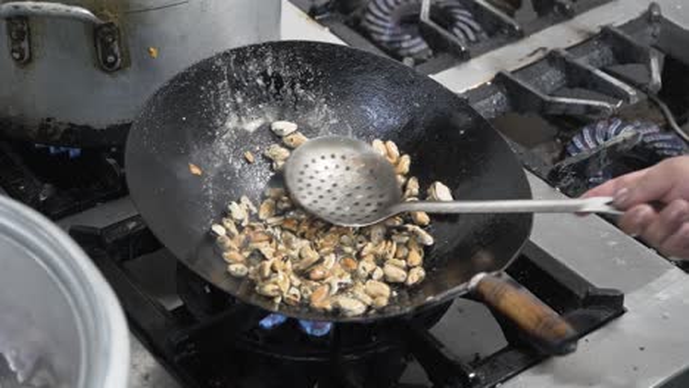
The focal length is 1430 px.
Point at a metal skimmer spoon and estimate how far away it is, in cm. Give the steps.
Location: (379, 193)
Endpoints: (284, 172), (617, 213)
Size in pixels = sqrt((617 - 284)**2 + (213 - 172)**2) = 336 px
True size ~ 31.0 cm
Depth = focal length * true size / size in pixels = 1430 * 31.0 / 336 = 131.9 cm
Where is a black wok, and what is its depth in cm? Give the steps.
Location: (323, 106)
Endpoints: (137, 121), (529, 197)
Size in pixels = sqrt((529 - 137)**2 + (197 - 121)**2) = 399 px
True size ~ 37.4 cm
Depth = focal length * true size / size in pixels = 1430 * 37.4 / 399 = 134.0 cm
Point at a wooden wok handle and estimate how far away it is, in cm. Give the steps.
Location: (526, 313)
Endpoints: (474, 277), (576, 347)
Size in pixels = sqrt((576 - 474)**2 + (347 - 277)**2) = 124 px
True size ~ 9.9 cm
Depth = focal length * true size / size in pixels = 1430 * 9.9 / 124 = 114.2 cm
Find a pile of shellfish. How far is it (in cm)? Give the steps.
Location: (326, 247)
Endpoints: (214, 235), (432, 244)
Size in pixels = sqrt((432 - 214)**2 + (244 - 235)**2) = 218 px
True size ~ 19.2 cm
Depth = focal length * true size / size in pixels = 1430 * 19.2 / 218 = 125.9 cm
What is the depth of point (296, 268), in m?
1.234
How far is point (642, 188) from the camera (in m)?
1.246
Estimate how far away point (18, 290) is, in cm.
100.7
